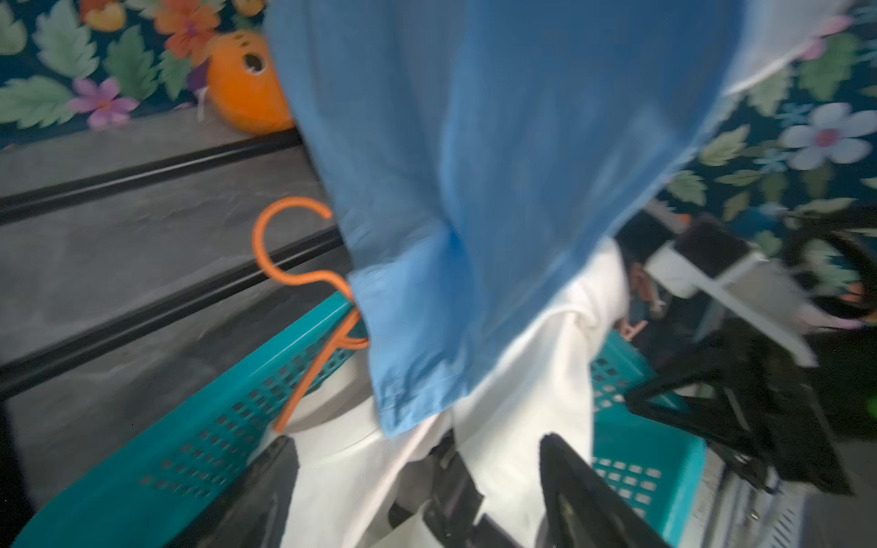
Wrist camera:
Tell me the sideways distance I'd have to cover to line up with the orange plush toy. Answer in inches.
Should be 8.0 inches left.

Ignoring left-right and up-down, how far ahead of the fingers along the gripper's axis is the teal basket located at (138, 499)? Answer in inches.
The teal basket located at (138, 499): 1.3 inches.

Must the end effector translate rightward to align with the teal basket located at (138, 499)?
no

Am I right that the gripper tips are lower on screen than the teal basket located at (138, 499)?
No.

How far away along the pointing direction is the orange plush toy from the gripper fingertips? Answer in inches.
13.3 inches forward.

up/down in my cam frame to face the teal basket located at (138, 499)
The answer is down.

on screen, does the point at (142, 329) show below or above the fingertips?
The point at (142, 329) appears above the fingertips in the photo.

